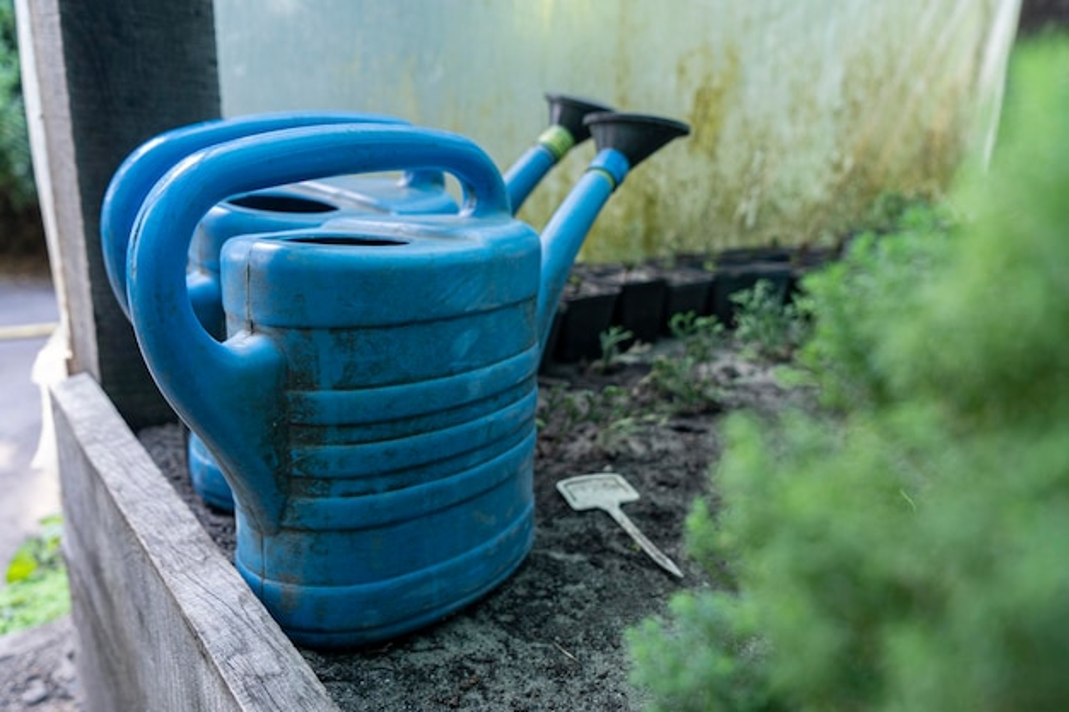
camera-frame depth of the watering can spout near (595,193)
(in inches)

37.4

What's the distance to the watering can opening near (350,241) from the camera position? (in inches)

31.0

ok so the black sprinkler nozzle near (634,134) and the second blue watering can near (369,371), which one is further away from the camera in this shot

black sprinkler nozzle

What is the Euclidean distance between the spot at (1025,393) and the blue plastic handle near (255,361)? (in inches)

18.3

